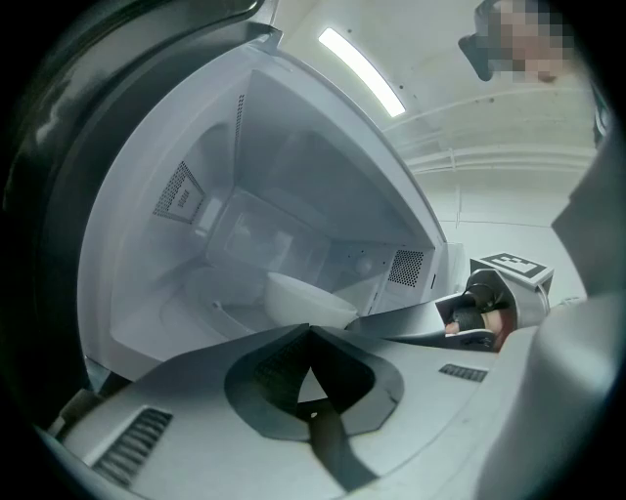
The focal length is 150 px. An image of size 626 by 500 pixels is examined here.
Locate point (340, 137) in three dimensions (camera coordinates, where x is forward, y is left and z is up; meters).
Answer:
(0.093, -0.020, 0.085)

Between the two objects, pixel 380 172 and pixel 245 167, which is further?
pixel 245 167

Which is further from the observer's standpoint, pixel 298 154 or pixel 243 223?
pixel 243 223

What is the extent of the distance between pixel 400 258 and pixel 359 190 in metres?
0.144

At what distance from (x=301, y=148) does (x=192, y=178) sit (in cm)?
12.8

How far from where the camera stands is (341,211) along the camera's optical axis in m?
0.220

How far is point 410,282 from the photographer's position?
198 mm

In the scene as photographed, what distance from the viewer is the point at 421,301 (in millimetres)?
174

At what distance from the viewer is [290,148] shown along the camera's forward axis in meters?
0.127

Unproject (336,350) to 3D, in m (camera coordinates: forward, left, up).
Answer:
(0.071, -0.013, -0.054)

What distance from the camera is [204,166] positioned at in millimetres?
134

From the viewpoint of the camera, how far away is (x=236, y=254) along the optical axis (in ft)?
1.021

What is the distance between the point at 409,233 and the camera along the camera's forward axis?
18.3cm

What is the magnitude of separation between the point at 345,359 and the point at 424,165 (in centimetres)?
262.9

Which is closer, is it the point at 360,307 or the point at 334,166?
the point at 334,166

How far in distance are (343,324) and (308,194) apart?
182 mm

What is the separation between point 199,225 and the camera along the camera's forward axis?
221 mm
